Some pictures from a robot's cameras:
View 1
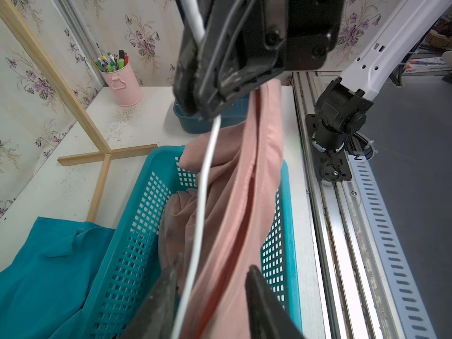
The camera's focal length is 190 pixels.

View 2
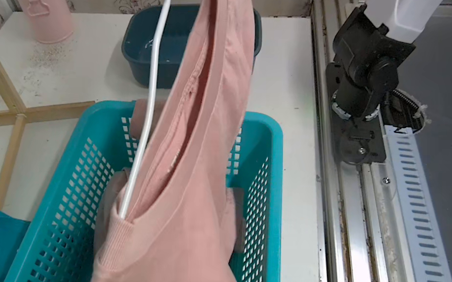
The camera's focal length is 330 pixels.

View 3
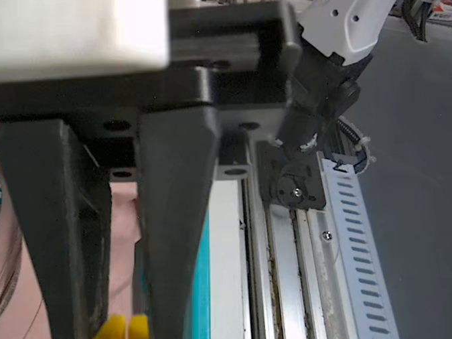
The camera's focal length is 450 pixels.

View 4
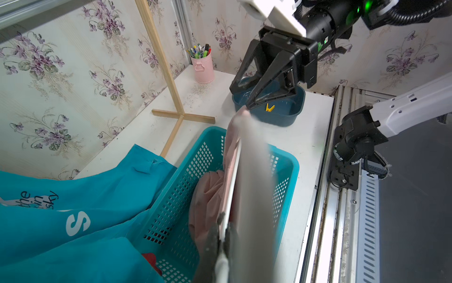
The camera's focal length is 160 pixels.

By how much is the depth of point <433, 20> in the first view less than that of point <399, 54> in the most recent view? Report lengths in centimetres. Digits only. 21.7
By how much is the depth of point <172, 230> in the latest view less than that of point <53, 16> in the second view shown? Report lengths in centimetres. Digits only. 25.3
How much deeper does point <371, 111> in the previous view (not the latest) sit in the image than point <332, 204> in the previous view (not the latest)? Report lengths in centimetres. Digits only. 11.4
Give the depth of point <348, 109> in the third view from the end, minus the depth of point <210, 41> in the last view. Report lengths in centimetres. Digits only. -25.7
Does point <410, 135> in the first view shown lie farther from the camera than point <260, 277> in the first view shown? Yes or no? Yes
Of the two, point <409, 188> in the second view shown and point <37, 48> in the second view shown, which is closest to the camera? point <409, 188> in the second view shown
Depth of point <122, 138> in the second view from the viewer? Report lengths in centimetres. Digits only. 45.7
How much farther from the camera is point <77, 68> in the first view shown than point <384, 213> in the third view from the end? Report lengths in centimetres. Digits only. 16.7
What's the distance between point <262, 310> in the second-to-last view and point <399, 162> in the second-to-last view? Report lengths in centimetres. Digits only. 27.4
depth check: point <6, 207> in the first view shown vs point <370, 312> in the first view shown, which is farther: point <6, 207> in the first view shown
